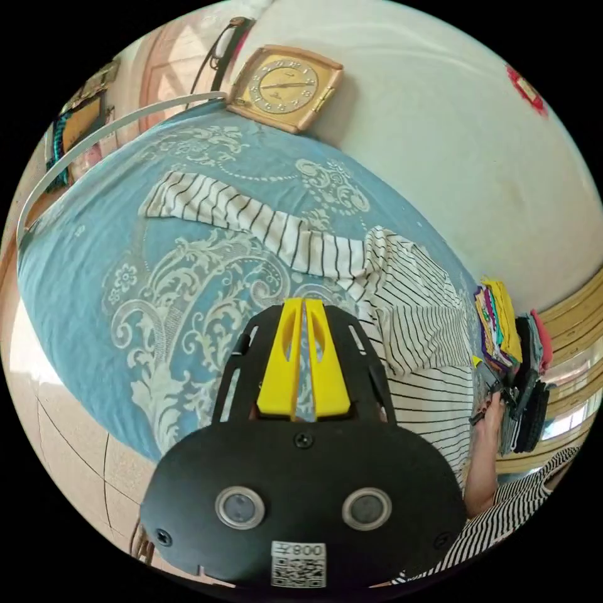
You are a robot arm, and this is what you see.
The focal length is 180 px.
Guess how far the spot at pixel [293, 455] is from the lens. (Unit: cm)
4.4 centimetres
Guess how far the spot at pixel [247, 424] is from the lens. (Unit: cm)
5.1 centimetres
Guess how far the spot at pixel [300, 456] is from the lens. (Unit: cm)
4.3 centimetres
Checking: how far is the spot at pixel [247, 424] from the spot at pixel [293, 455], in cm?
1.9 centimetres
